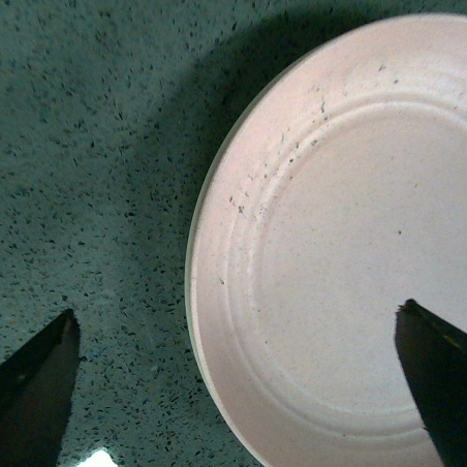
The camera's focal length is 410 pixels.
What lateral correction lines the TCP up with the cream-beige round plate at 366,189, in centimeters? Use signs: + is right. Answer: 7.5
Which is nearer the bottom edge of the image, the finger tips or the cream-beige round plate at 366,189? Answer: the finger tips
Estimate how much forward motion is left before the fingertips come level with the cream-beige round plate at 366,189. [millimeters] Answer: 109
